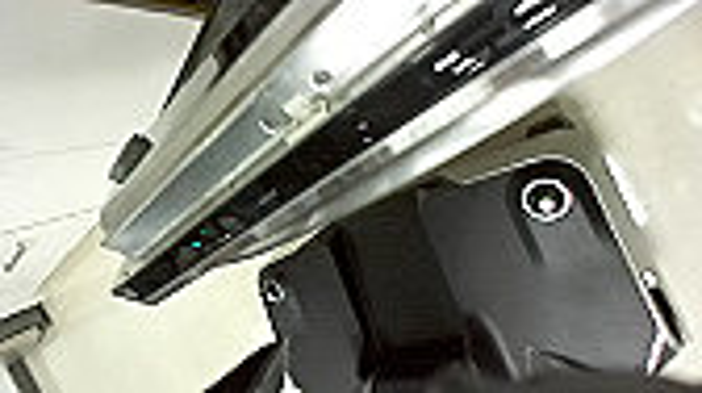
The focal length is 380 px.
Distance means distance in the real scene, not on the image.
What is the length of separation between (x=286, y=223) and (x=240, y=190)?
0.204 feet

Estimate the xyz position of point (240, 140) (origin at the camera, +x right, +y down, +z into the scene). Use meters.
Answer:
(-0.068, -0.035, 0.232)

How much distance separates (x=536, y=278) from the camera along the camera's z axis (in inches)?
20.16

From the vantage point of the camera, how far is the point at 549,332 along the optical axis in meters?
0.514

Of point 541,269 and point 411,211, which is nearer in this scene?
point 541,269

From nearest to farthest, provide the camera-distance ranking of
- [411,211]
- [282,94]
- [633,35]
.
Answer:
[282,94] < [633,35] < [411,211]

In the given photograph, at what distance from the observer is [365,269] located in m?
0.714

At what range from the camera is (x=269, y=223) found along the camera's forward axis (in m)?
0.286

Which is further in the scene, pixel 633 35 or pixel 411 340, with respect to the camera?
pixel 411 340

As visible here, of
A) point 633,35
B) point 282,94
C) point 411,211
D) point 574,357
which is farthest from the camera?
point 411,211

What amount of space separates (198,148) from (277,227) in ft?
0.298

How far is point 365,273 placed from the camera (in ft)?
2.345

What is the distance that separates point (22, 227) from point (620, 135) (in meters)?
1.547

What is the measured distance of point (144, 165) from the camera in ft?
0.941

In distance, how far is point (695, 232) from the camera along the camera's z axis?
0.644 metres

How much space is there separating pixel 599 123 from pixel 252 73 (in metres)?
0.683

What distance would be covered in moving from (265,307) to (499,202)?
1.786ft

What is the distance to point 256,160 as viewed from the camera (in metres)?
0.240

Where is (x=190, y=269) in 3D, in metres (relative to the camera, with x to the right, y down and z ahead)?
(-0.141, 0.064, 0.332)

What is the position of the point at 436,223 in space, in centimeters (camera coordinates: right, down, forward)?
(13.2, 4.1, 57.7)

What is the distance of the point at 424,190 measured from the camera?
2.040 feet

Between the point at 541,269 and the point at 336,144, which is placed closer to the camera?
the point at 336,144

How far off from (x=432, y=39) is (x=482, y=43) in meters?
0.023
